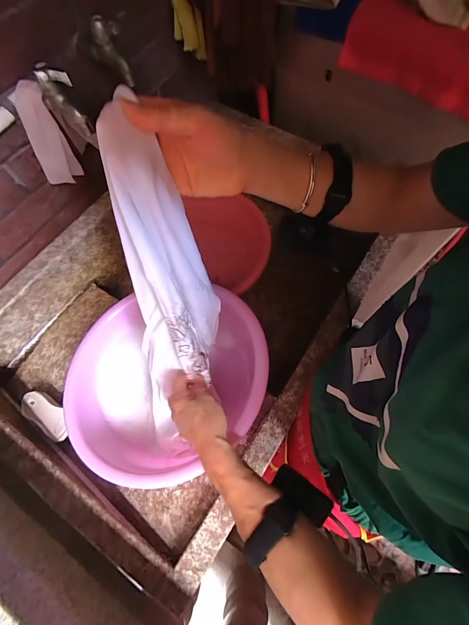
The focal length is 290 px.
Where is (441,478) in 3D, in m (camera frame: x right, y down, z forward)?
(0.135, 0.109, 0.178)

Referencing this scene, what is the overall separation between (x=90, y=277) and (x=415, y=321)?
72.5cm

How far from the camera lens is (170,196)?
276mm

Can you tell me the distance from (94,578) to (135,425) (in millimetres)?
215

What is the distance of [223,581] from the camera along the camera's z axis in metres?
0.80

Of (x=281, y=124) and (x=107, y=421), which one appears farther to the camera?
(x=281, y=124)

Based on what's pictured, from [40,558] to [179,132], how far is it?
0.59m

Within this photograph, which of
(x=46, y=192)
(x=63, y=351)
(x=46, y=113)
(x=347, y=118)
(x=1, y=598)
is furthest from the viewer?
(x=347, y=118)

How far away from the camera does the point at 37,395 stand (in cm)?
58.2

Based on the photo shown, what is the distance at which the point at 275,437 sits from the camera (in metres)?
0.46

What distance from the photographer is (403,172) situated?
12.30 inches

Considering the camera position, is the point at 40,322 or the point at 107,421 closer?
the point at 107,421

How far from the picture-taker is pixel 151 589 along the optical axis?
1.285 feet

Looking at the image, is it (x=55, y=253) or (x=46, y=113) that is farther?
(x=55, y=253)

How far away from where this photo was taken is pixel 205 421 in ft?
1.11

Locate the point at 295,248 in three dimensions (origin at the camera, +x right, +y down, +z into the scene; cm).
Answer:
(17.1, -16.8, 80.6)

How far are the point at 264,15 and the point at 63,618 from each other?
979 millimetres

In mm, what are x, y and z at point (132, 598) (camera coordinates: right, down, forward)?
(-143, 411, 399)

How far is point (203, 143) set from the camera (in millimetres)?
244

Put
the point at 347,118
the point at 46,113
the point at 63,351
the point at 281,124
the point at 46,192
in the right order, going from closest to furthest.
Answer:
the point at 46,113 < the point at 46,192 < the point at 63,351 < the point at 347,118 < the point at 281,124

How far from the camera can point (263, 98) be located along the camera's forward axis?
778 mm

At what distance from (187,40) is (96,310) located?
59.8 centimetres

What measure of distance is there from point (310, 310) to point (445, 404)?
0.64 metres
